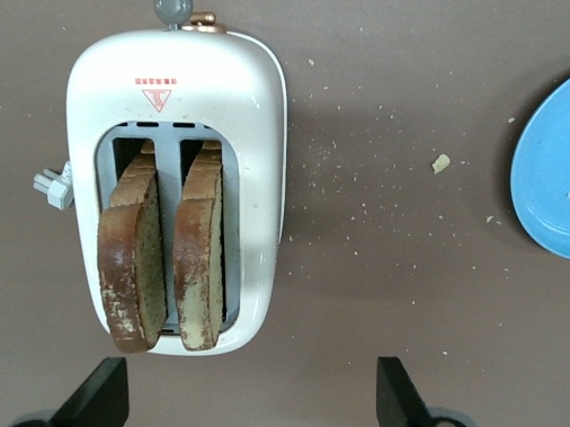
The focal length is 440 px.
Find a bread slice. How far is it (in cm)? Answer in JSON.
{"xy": [198, 221], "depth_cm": 22.3}
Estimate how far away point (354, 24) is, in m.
0.39
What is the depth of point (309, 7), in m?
0.38
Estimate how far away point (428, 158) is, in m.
0.42
